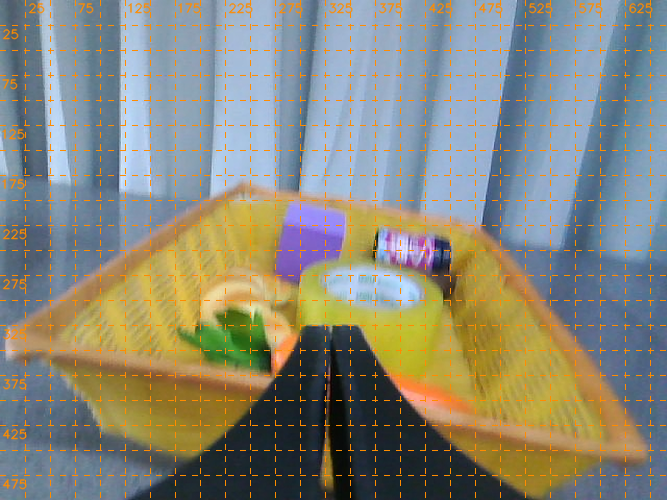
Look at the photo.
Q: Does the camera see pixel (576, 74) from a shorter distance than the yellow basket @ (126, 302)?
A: No
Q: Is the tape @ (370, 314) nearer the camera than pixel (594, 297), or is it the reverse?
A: tape @ (370, 314)
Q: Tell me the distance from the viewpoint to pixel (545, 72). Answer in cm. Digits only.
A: 70.2
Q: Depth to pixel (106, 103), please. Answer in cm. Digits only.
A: 74.9
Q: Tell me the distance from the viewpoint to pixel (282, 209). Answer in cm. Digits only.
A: 57.7
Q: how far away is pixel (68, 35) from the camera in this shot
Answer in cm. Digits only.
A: 71.0
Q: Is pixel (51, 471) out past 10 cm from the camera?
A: Yes
